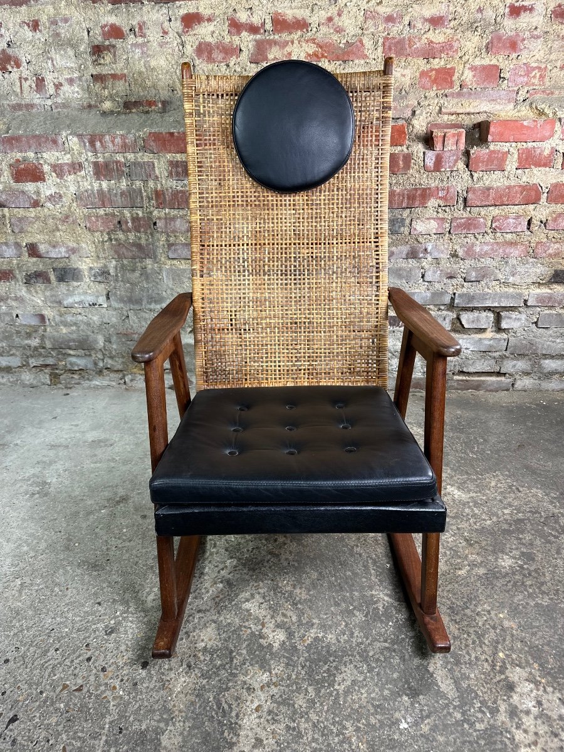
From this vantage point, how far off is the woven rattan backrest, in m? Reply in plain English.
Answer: Maybe 1.63 metres.
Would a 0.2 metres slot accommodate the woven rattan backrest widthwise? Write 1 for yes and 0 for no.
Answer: 0
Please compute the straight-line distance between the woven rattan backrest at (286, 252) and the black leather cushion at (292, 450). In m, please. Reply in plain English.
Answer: 0.52 metres or so.
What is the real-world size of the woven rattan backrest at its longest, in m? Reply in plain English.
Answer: About 0.69 metres.
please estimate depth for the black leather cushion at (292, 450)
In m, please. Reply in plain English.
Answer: 1.32 metres.
